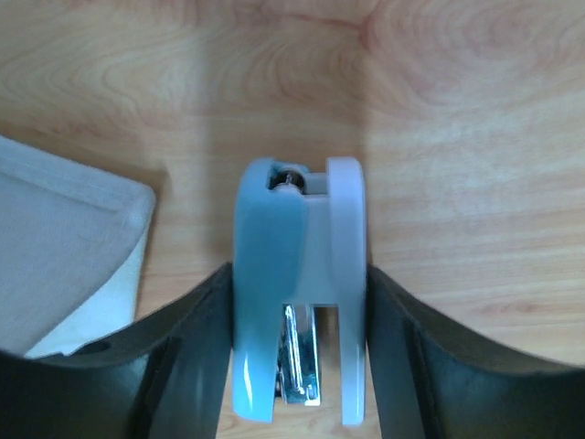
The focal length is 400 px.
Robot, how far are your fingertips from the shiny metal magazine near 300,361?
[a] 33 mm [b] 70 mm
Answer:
a
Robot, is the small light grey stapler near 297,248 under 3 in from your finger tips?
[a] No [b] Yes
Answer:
b
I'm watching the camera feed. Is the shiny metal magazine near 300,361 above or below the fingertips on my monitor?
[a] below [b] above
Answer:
a
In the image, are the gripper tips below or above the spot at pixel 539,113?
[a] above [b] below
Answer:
b
